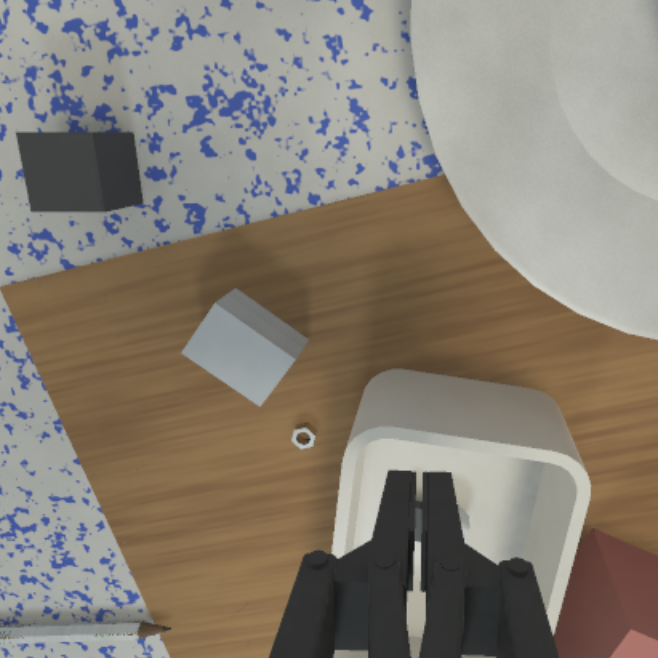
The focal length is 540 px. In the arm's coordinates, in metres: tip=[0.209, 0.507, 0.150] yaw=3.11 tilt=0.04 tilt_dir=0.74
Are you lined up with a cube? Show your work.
Cube: pixel (80, 172)
Where the gripper would land: (426, 391)
Gap right in the image ≈ -0.123 m
Gap up in the image ≈ 0.090 m
Image right, in the arm's axes = (cos(yaw), sin(yaw)) = (cos(3.11), sin(3.11)) = (-1.000, 0.032)
Image up, in the arm's axes = (-sin(yaw), cos(yaw)) = (-0.032, -1.000)
Move = gap right × image right + gap up × image up = -0.123 × (-1.000, 0.032) + 0.090 × (-0.032, -1.000) = (0.120, -0.094) m
Goal = tip + move = (0.209, 0.507) + (0.120, -0.094) = (0.329, 0.413) m
Distance to move = √(0.120² + (-0.094)²) = 0.152 m
Lined up (within 0.02 m)? 0.152 ≥ 0.02, so no
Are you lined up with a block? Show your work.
Block: pixel (245, 346)
Where the gripper would land: (426, 391)
Gap right in the image ≈ -0.071 m
Gap up in the image ≈ 0.025 m
Image right, in the arm's axes = (cos(yaw), sin(yaw)) = (cos(3.11), sin(3.11)) = (-1.000, 0.032)
Image up, in the arm's axes = (-sin(yaw), cos(yaw)) = (-0.032, -1.000)
Move = gap right × image right + gap up × image up = -0.071 × (-1.000, 0.032) + 0.025 × (-0.032, -1.000) = (0.070, -0.027) m
Goal = tip + move = (0.209, 0.507) + (0.070, -0.027) = (0.279, 0.480) m
Distance to move = √(0.070² + (-0.027)²) = 0.075 m
Lined up (within 0.02 m)? 0.075 ≥ 0.02, so no
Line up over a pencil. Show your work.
Pencil: pixel (61, 633)
Where the gripper would land: (426, 391)
Gap right in the image ≈ -0.182 m
Gap up in the image ≈ -0.141 m
Image right, in the arm's axes = (cos(yaw), sin(yaw)) = (cos(3.11), sin(3.11)) = (-1.000, 0.032)
Image up, in the arm's axes = (-sin(yaw), cos(yaw)) = (-0.032, -1.000)
Move = gap right × image right + gap up × image up = -0.182 × (-1.000, 0.032) + (-0.141) × (-0.032, -1.000) = (0.187, 0.135) m
Goal = tip + move = (0.209, 0.507) + (0.187, 0.135) = (0.396, 0.642) m
Distance to move = √(0.187² + 0.135²) = 0.231 m
Lined up already (within 0.02 m)? 0.231 ≥ 0.02, so no
